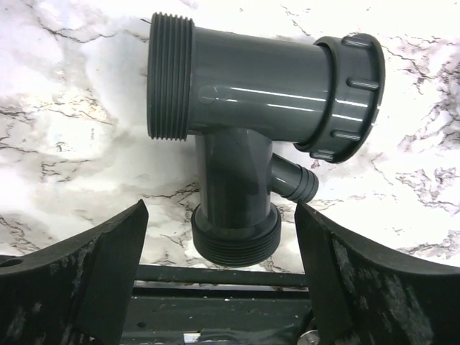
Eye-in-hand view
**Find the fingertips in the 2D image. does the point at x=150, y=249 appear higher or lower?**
The point at x=150, y=249 is lower in the 2D image.

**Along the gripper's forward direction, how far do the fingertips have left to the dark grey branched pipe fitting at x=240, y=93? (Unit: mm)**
I'd say 22 millimeters.

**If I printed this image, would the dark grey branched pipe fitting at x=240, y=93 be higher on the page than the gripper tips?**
Yes.

